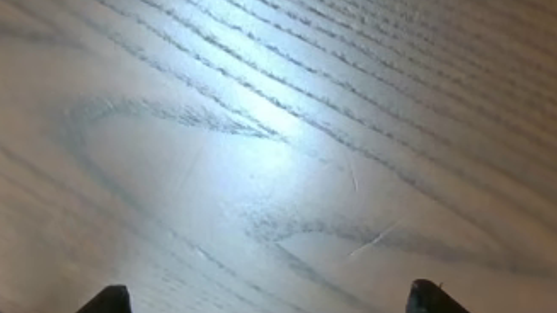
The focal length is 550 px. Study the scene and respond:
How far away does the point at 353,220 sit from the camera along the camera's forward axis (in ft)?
0.70

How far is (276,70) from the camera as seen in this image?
188 millimetres

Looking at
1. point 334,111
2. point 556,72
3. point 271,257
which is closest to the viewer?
point 556,72

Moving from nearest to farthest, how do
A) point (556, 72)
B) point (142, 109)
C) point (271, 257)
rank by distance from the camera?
point (556, 72) → point (142, 109) → point (271, 257)

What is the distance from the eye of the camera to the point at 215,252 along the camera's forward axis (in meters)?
0.24

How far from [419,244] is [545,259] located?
0.144 feet

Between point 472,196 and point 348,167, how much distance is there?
44 mm

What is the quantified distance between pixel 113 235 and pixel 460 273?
151 millimetres

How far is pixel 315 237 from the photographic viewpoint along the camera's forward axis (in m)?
0.22

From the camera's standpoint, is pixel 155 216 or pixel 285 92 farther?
pixel 155 216

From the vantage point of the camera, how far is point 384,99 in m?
0.18

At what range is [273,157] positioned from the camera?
0.682 feet

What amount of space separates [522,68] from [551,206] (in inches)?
2.08

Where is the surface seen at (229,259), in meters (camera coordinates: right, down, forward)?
(-0.022, 0.045, 0.244)

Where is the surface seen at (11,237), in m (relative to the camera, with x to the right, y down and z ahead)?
(-0.135, 0.041, 0.276)

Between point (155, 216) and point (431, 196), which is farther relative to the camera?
point (155, 216)

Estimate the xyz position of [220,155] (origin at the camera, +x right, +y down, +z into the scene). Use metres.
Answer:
(-0.022, -0.001, 0.214)

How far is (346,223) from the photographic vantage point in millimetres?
216

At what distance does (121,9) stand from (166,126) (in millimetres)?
48

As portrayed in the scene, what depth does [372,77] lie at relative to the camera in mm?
180

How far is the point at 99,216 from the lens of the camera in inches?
9.89

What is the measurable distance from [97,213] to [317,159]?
0.359 feet
